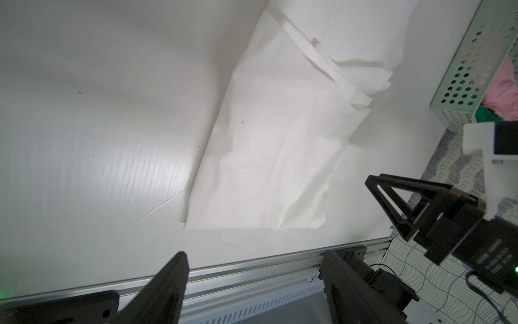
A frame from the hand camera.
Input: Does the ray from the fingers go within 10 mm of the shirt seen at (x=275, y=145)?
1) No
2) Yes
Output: 1
